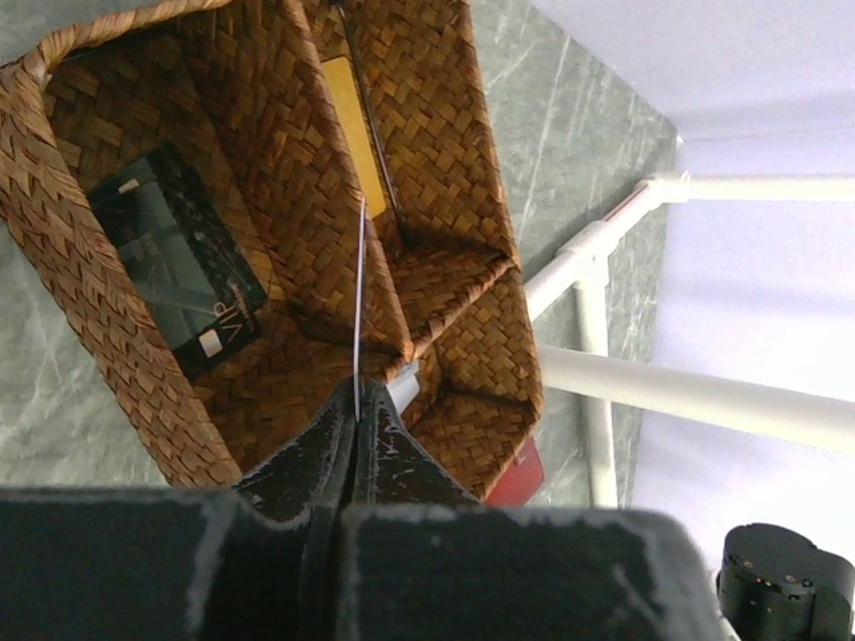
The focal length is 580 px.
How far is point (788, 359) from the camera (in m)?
0.702
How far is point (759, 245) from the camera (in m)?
0.722
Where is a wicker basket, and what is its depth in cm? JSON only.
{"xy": [52, 200], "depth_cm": 15.7}
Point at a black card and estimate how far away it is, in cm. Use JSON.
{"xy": [178, 261], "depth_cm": 24.7}
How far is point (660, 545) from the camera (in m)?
0.033
